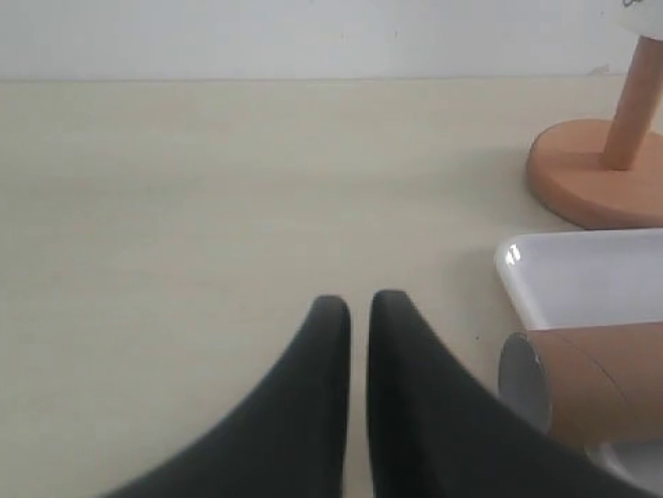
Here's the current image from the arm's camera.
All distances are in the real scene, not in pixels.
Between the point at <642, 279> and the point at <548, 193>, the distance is 0.09 meters.
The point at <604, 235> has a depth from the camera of 0.45 meters.
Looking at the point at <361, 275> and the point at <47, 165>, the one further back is the point at <47, 165>.
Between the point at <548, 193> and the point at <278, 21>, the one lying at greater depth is the point at <278, 21>.
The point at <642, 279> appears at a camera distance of 0.43 meters.
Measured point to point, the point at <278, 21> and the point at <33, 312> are 0.36 meters apart.
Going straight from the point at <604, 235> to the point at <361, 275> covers 0.17 meters.
